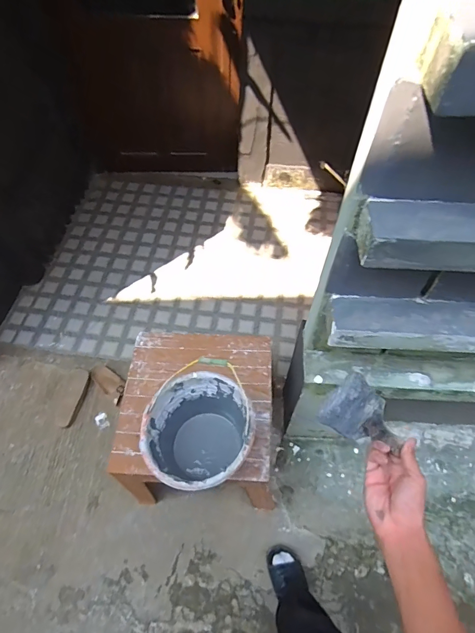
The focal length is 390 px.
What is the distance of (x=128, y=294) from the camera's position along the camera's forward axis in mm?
1925

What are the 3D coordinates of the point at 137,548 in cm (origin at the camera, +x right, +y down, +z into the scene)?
(-34.6, 80.3, 135.5)

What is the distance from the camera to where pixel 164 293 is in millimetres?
1961

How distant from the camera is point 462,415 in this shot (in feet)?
4.854

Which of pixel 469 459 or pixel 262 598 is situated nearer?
pixel 262 598

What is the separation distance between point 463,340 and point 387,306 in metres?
0.178

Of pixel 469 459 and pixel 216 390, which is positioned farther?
pixel 469 459

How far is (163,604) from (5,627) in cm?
49.4

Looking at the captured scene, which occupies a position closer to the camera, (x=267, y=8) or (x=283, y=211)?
(x=267, y=8)

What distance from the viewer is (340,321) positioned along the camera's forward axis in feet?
2.844

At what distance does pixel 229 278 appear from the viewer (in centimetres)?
202.3

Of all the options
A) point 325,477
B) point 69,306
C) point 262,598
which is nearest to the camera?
point 262,598

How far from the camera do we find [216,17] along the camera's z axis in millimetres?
1872

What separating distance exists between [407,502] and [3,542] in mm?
1463

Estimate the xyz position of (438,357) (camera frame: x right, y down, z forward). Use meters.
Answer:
(0.578, 0.119, 1.127)

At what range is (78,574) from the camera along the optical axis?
131.7cm

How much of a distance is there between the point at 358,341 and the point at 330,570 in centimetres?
91.1

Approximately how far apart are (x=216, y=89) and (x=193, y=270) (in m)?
1.133

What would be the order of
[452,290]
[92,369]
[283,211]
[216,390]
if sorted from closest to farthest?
[452,290]
[216,390]
[92,369]
[283,211]

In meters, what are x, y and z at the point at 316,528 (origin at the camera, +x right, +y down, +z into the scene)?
(0.278, 0.743, 1.373)

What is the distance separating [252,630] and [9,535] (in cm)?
89.1

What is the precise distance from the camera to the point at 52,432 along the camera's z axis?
157.0 centimetres

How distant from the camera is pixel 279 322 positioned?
184.8 cm
